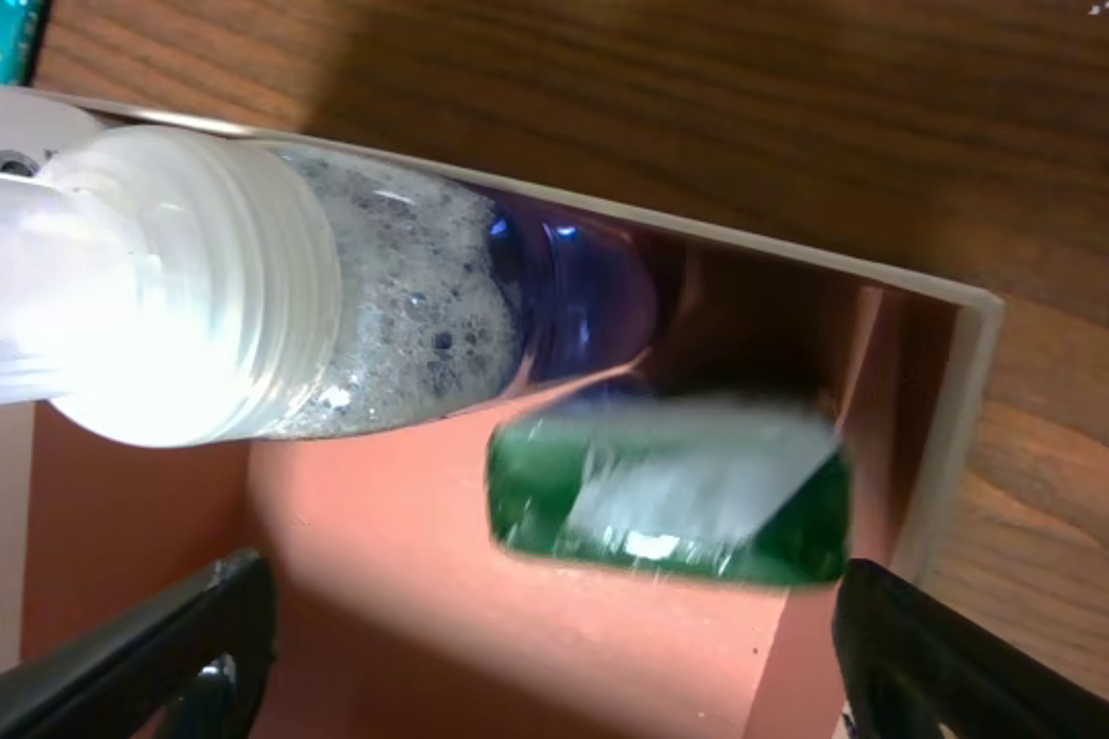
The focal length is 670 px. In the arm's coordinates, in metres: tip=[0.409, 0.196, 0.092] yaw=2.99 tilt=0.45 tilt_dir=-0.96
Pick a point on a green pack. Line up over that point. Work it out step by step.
Green pack: at (668, 493)
Going straight down, the gripper lands at: (572, 575)
Gap right in the picture ≈ 0.016 m
Gap up in the picture ≈ 0.016 m
Picture right, in the arm's axes = (cos(yaw), sin(yaw)) = (cos(2.99), sin(2.99)) = (-0.989, 0.151)
Picture up, in the arm's axes = (-sin(yaw), cos(yaw)) = (-0.151, -0.989)
Move = gap right * picture right + gap up * picture up = 0.016 * (-0.989, 0.151) + 0.016 * (-0.151, -0.989) = (-0.018, -0.013) m
Goal = tip + move = (0.409, 0.196) + (-0.018, -0.013) = (0.391, 0.183) m
Distance to move = sqrt((-0.018)^2 + (-0.013)^2) = 0.022 m
Already lined up (within 0.02 m)? 0.022 >= 0.02, so no
